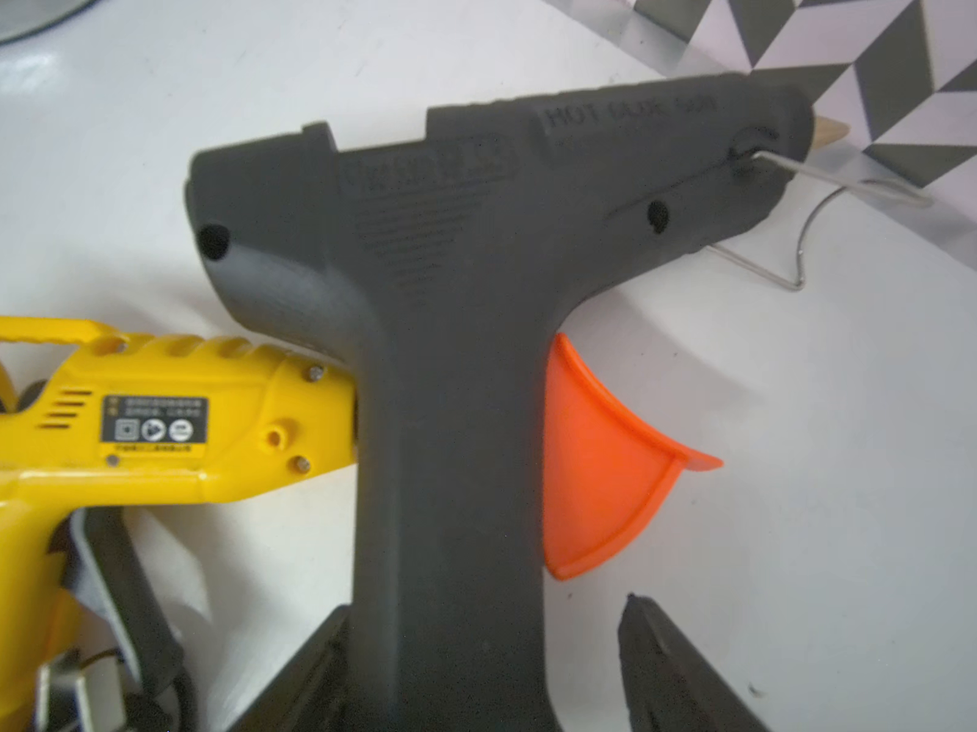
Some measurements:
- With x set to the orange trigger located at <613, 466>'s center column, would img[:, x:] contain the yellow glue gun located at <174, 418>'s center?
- no
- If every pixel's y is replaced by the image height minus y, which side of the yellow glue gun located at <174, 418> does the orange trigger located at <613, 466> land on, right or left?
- right
